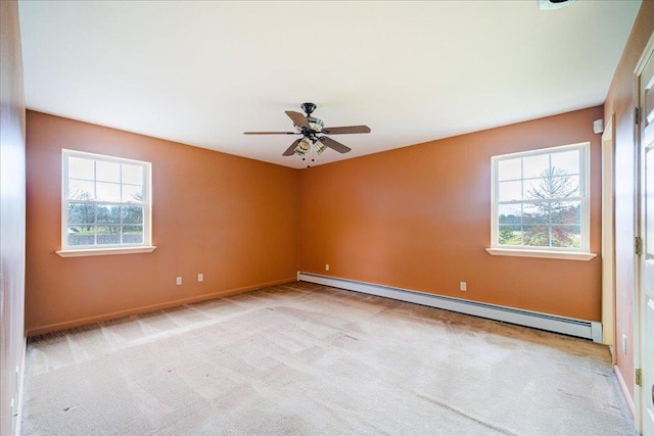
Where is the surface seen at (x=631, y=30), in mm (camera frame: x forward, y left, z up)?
(1873, -2013, 1245)

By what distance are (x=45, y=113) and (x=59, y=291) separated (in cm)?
205

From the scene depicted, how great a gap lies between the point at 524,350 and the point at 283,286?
3.98m

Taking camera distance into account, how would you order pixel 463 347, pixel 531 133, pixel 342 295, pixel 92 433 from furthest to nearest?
pixel 342 295 > pixel 531 133 > pixel 463 347 > pixel 92 433

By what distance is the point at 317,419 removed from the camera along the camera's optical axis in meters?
1.84

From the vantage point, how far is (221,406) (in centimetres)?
196

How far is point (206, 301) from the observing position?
177 inches

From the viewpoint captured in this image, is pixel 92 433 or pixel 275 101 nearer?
pixel 92 433

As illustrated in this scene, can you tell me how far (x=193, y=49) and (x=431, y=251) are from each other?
12.6 feet

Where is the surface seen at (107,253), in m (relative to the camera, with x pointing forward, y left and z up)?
(3.64, 2.82, -0.46)

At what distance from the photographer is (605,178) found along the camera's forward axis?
9.51ft

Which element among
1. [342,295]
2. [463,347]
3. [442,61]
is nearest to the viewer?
[442,61]

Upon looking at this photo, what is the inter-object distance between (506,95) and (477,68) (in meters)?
0.72

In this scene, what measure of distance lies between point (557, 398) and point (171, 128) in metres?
4.78

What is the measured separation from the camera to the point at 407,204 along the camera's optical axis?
15.1 feet

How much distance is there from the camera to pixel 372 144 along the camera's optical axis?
4.50 m

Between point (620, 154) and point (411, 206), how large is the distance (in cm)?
257

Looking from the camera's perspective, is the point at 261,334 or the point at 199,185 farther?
the point at 199,185

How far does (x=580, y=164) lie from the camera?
10.5 ft

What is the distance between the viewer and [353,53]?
213 centimetres

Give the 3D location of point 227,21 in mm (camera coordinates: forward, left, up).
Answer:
(1807, 636, 1253)

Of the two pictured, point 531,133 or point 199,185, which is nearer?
point 531,133

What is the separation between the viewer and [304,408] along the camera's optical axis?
1.93m
